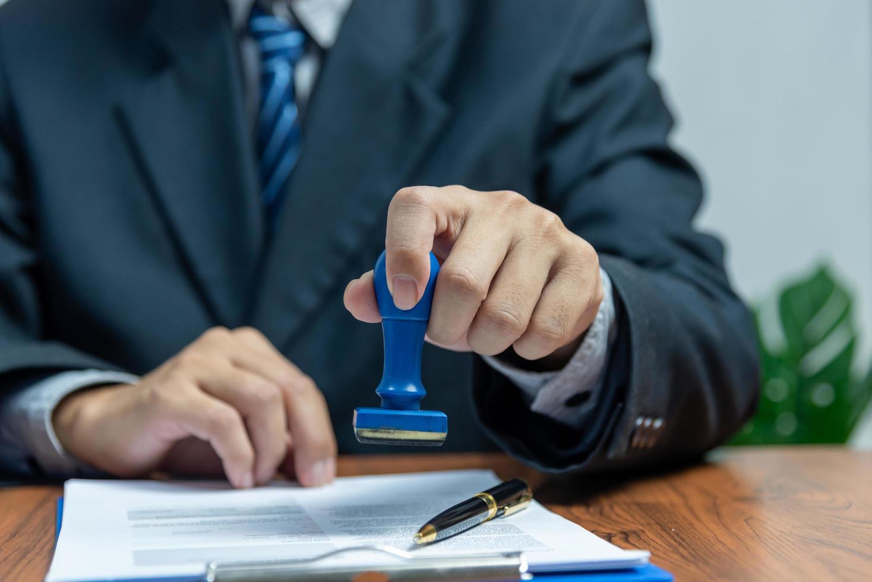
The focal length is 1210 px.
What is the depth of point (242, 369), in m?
0.630
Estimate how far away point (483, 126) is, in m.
0.832
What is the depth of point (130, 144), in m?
0.836
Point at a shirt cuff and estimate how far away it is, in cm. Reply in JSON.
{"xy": [575, 376], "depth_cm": 60.1}
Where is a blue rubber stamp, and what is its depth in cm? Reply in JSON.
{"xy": [401, 374], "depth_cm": 50.0}
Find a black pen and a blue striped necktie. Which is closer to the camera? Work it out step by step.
Black pen: pixel (476, 511), depth ≈ 51.1 cm
Blue striped necktie: pixel (277, 102), depth ≈ 84.5 cm
Comparison: 51.1 < 84.5
Closer to the camera: black pen
